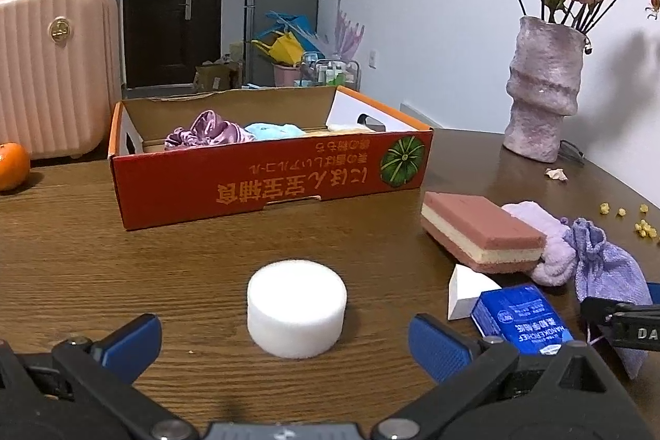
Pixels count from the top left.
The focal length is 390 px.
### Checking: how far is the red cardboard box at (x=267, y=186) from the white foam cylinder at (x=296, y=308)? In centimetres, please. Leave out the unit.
16.7

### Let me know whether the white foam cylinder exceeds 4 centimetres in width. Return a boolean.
True

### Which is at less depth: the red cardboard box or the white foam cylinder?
white foam cylinder

